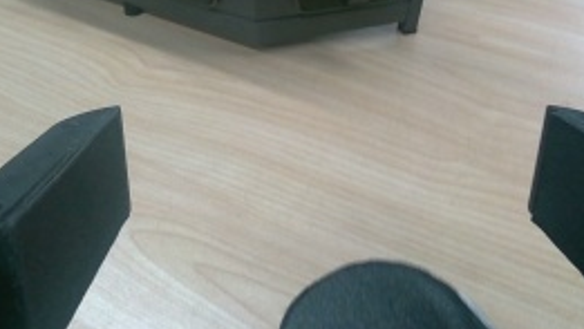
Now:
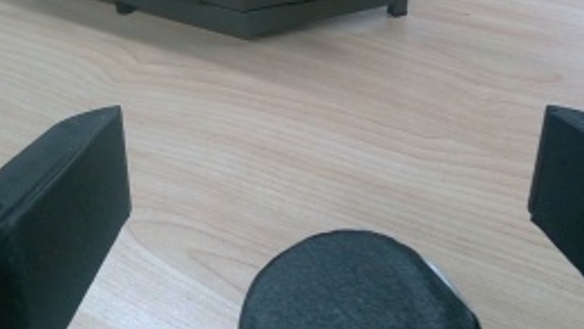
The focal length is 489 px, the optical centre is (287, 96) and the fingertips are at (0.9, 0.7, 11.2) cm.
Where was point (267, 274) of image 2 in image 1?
[301, 304]
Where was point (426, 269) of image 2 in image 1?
[463, 306]
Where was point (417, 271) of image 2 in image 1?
[454, 308]
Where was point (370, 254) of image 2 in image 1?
[406, 287]
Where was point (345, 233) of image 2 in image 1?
[380, 265]
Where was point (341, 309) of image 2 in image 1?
out of view
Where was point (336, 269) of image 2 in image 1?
[372, 303]
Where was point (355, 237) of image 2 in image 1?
[390, 269]
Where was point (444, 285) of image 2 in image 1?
[481, 324]
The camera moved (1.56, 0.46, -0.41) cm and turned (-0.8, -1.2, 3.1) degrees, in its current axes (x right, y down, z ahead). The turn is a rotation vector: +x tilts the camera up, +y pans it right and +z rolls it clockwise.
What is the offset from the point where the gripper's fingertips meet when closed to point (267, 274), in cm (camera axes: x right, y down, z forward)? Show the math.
In image 1: (301, 304)
Lens distortion: small
Without the rotation = (301, 304) rotated by (0.8, 1.2, -3.1) degrees = (322, 295)
Shift in x = 322 - 267 = 55 px
Pixels from centre = 322 - 287 = 35 px
Depth = (focal length · move right - pixels from centre · move ahead) / shift = (489 · 1.56 - 35 · (-0.41)) / 55 = (762.84 - (-14.35)) / 55 = 777.19 / 55 = 14.1 cm
Right of the camera = (x - centre x) · depth / focal length = (267 - 287) · 14.1 / 489 = -0.6 cm
Down from the camera = (y - centre y) · depth / focal length = (274 - 96) · 14.1 / 489 = 5.1 cm
Offset = (right, down, depth) - fingertips = (-0.6, 5.1, 14.1) - (0.9, 0.7, 11.2) = (-1.5, 4.4, 2.9) cm
Would closing now pinch that exact spot? no
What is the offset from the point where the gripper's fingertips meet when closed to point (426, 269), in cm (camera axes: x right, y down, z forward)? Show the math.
In image 1: (463, 306)
Lens distortion: small
Without the rotation = (463, 306) rotated by (0.8, 1.2, -3.1) degrees = (485, 290)
Shift in x = 485 - 426 = 59 px
Pixels from centre = 485 - 287 = 198 px
Depth = (focal length · move right - pixels from centre · move ahead) / shift = (489 · 1.56 - 198 · (-0.41)) / 59 = (762.84 - (-81.18)) / 59 = 844.02 / 59 = 14.3 cm
Right of the camera = (x - centre x) · depth / focal length = (426 - 287) · 14.3 / 489 = 4.1 cm
Down from the camera = (y - centre y) · depth / focal length = (269 - 96) · 14.3 / 489 = 5.1 cm
Offset = (right, down, depth) - fingertips = (4.1, 5.1, 14.3) - (0.9, 0.7, 11.2) = (3.2, 4.4, 3.1) cm
Would closing now pinch that exact spot? no
